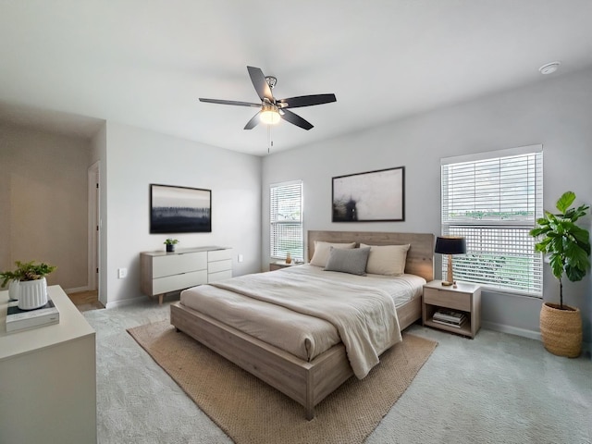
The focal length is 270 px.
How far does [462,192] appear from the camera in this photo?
331 cm

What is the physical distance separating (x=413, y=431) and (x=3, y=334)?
2.22m

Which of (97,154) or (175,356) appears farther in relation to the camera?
(97,154)

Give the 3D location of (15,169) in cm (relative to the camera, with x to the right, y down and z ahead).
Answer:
(-423, -79, 407)

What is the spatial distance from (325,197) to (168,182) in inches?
103

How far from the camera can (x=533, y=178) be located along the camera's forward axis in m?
2.85

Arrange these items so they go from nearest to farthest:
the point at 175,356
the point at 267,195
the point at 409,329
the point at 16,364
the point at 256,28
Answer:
1. the point at 16,364
2. the point at 256,28
3. the point at 175,356
4. the point at 409,329
5. the point at 267,195

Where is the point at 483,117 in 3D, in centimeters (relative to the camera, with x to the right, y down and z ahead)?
(216, -121, 312)

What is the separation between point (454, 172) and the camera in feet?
11.0

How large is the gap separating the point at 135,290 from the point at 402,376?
384cm

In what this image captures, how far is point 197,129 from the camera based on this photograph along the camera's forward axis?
4.12 metres

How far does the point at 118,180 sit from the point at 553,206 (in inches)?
209

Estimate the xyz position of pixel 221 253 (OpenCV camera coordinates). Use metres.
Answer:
(-1.29, 0.55, 4.68)

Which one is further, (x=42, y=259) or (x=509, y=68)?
(x=42, y=259)

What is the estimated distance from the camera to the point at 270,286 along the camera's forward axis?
9.61 ft

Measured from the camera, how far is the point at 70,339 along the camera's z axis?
1.22 meters

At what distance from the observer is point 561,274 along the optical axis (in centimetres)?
252

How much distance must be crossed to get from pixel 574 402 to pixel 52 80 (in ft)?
17.0

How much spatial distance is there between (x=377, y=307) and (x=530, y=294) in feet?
5.95

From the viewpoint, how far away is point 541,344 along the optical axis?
8.79 ft

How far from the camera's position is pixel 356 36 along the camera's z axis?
6.86 feet

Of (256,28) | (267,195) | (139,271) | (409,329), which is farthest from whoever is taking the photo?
(267,195)

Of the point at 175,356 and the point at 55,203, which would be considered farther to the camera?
the point at 55,203
